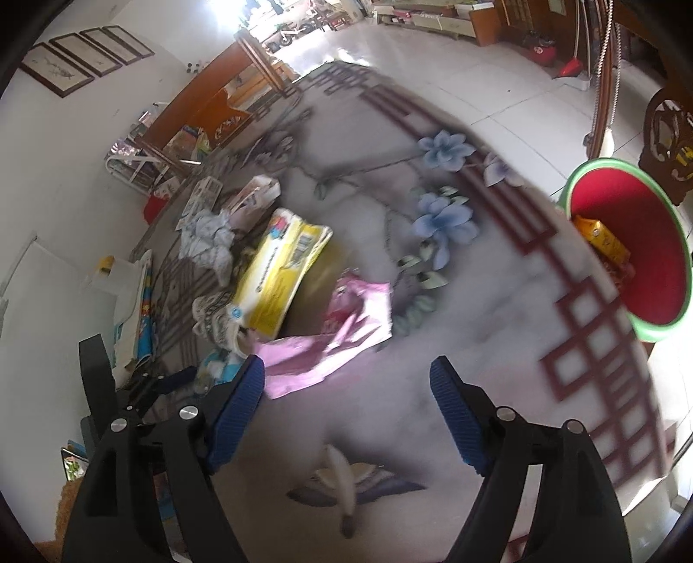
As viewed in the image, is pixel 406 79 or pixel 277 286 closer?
pixel 277 286

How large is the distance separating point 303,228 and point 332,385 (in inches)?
5.79

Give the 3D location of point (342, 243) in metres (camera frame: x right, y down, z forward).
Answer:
(-0.004, -0.048, 0.258)

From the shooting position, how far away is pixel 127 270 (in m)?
0.47

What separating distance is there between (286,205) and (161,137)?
1.851ft

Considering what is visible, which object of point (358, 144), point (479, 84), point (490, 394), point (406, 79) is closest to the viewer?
point (490, 394)

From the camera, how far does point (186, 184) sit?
1.898ft

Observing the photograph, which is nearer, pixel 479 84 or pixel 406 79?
pixel 479 84

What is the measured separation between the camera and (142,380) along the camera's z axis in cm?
23.6

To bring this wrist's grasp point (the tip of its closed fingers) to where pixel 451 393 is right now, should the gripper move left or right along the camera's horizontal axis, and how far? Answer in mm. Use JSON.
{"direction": "right", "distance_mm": 39}

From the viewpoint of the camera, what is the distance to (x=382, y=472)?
0.17 metres

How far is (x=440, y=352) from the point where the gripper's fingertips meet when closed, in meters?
0.09

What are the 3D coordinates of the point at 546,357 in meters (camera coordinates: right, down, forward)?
(0.140, 0.045, 0.144)

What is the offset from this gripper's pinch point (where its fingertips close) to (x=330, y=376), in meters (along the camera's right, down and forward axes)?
(-0.015, 0.036, 0.091)

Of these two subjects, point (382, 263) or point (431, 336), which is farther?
point (382, 263)

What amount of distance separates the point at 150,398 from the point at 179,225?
0.31 metres

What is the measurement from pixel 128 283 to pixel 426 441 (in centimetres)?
66.3

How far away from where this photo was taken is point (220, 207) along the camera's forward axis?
0.41m

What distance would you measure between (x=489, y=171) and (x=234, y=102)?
1996mm

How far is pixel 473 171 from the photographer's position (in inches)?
8.42

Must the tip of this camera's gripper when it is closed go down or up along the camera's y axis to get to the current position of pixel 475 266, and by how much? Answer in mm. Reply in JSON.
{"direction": "up", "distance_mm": 56}

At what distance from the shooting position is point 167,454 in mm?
51

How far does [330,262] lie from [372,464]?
18.7 centimetres

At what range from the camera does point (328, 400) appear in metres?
0.21

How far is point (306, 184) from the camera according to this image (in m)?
0.32

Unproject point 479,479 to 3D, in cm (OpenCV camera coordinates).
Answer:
(9.5, 13.3, 13.8)

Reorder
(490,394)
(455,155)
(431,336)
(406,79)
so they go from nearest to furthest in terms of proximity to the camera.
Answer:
(490,394)
(431,336)
(455,155)
(406,79)
